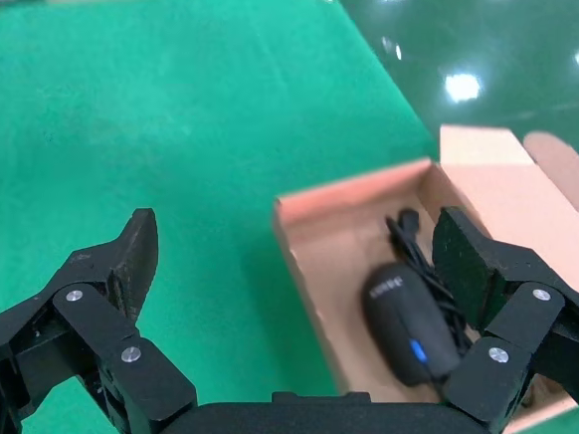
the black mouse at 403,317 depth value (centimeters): 35.9
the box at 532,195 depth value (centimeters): 48.6
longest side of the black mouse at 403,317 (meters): 0.101
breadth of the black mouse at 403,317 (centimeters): 5.9
